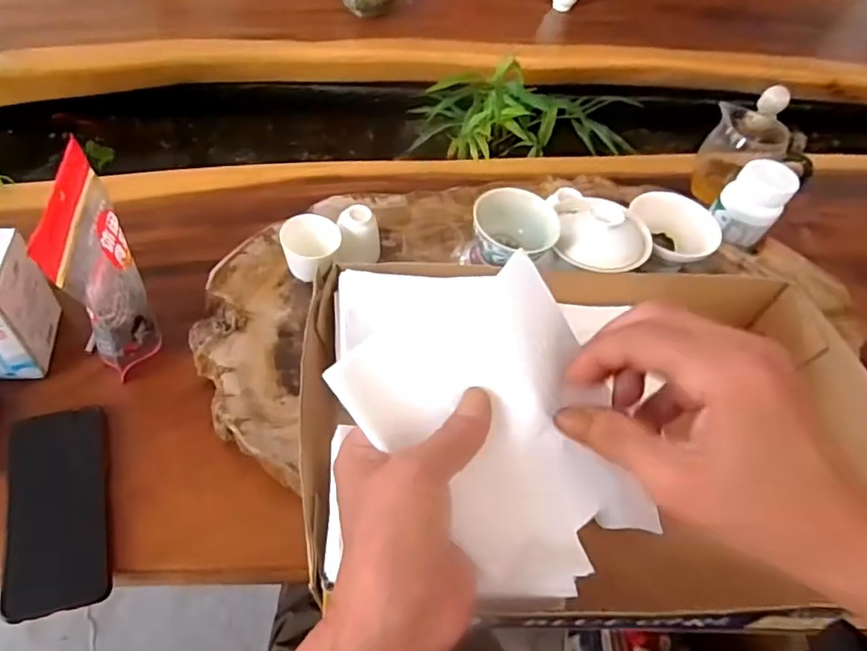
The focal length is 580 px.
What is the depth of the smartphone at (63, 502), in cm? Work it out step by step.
Opposite edges: (53, 412), (53, 614)
Actual size parallel to the image plane ~ 16.0 cm
Size in pixels = 614 - 412 = 202 px
Distance from the camera = focal length * actual size / size in pixels = 580 * 16.0 / 202 = 45.9 cm
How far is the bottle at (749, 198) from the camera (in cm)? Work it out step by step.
Opposite edges: (785, 163), (723, 240)
Actual size parallel to the image plane ~ 10.5 cm
Size in pixels = sqrt((785 - 723)**2 + (240 - 163)**2) = 99 px
Distance from the camera = focal length * actual size / size in pixels = 580 * 10.5 / 99 = 61.5 cm
